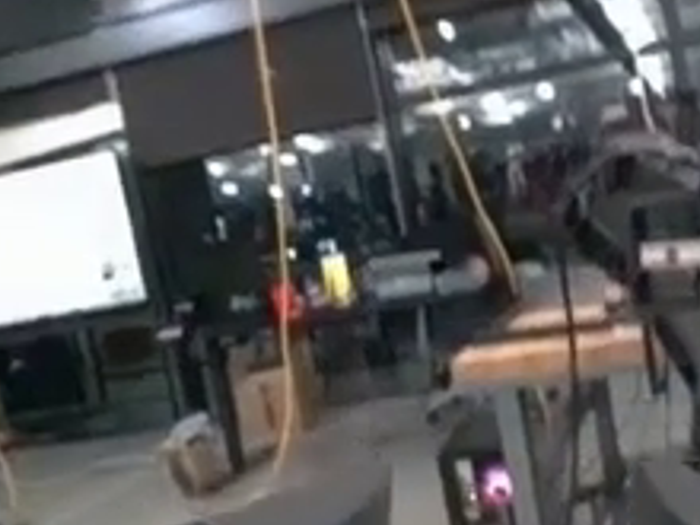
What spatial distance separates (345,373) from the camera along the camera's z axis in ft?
16.41

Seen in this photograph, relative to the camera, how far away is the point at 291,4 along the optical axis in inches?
192.35

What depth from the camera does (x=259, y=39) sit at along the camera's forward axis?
16.198 ft

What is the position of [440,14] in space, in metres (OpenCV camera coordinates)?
(0.416, -1.111, 4.708)

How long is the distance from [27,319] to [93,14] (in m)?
1.55

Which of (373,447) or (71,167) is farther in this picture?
(71,167)

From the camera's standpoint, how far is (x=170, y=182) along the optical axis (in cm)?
509.7

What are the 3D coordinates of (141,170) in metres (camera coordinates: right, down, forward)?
(-1.006, -0.441, 5.131)

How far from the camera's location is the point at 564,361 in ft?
6.70

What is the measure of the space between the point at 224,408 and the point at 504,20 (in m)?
2.17

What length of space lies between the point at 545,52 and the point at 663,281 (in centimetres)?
423.5

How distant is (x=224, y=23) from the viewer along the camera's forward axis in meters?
4.97

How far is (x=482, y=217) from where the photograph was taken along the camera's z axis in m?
4.66

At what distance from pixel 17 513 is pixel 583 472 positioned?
2.90 metres

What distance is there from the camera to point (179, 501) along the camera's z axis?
4395mm

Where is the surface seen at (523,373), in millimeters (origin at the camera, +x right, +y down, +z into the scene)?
(352, 226, 2055)

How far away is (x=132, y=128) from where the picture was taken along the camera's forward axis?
5138mm

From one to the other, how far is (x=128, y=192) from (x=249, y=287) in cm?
90.8

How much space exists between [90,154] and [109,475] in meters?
1.58

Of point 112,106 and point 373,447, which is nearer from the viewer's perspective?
point 373,447
